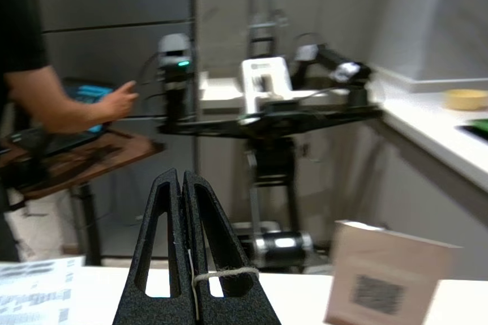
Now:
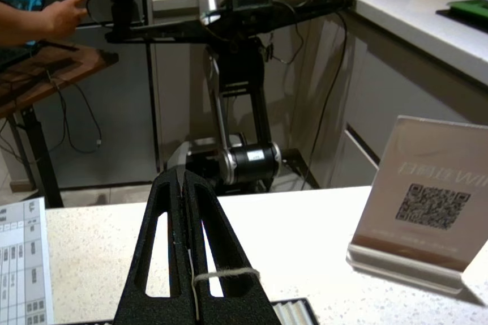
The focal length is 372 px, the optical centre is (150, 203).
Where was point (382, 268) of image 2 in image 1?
out of view
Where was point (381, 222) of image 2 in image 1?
[344, 305]
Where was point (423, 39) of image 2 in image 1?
[441, 151]
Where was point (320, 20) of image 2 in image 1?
[354, 125]
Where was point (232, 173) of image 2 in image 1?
[262, 257]
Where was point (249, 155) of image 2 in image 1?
[277, 242]
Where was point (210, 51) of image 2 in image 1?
[249, 146]
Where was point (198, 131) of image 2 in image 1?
[237, 215]
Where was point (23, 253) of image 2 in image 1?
[60, 297]
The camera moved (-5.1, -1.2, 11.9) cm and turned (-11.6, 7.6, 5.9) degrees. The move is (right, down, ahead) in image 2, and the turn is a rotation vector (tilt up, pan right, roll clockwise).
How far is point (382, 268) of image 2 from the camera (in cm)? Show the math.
Match in image 1: out of view, so can't triangulate
Estimated depth ≈ 37.3 cm
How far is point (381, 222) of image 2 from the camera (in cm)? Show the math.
Match in image 1: (344, 305)
Lens distortion: small
Without the rotation = (344, 305) rotated by (11.6, -7.6, -5.9) degrees = (285, 208)
Disparity in x = 285 − 381 = -96 px
Pixels from centre = 285 − 150 = 135 px
Depth = (focal length × move right − pixels from centre × move ahead) ÷ disparity = (372 × (-5.1) − 135 × 11.9) ÷ (-96) = (-1897.2 − 1606.5) ÷ (-96) = -3503.7 ÷ (-96) = 36.5 cm
